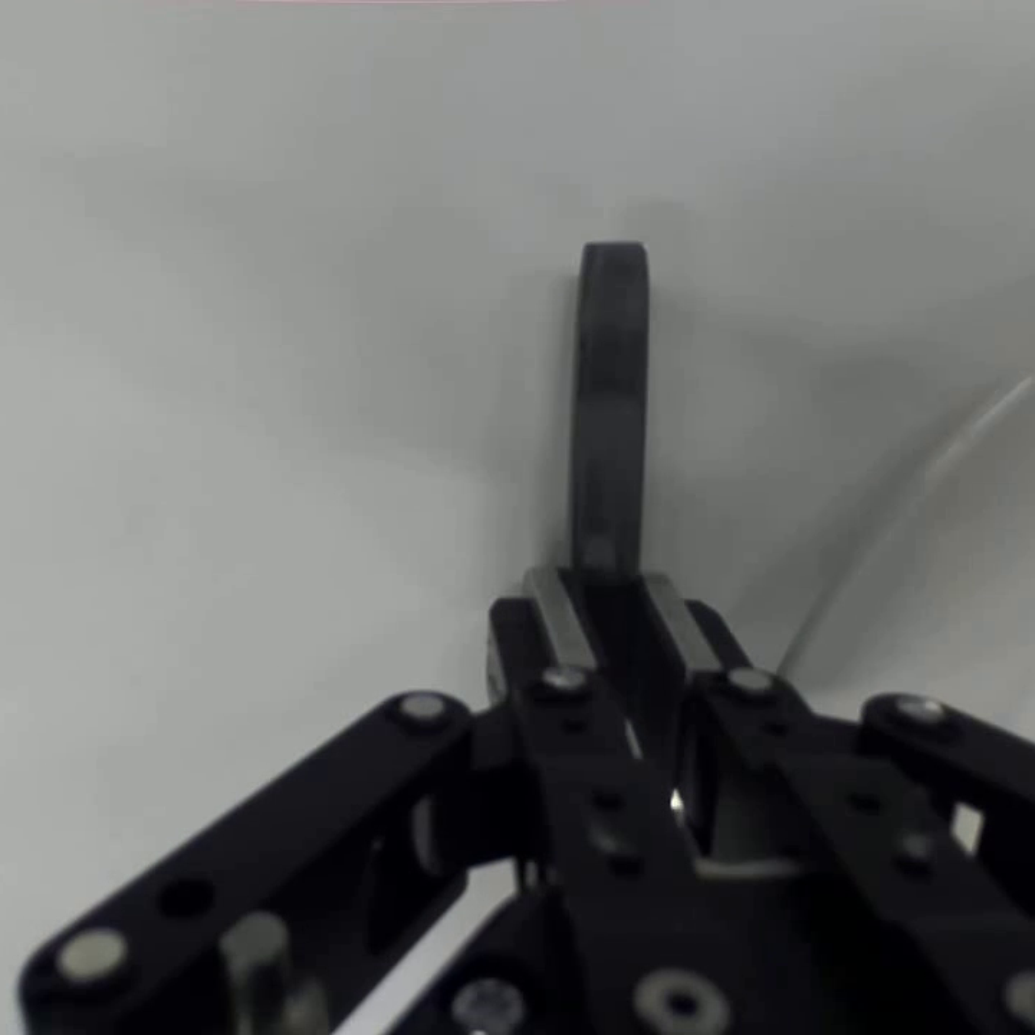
Measured along its longest side, the slim dark knife is about 53 millimetres.
The estimated width of the slim dark knife is 12 millimetres.
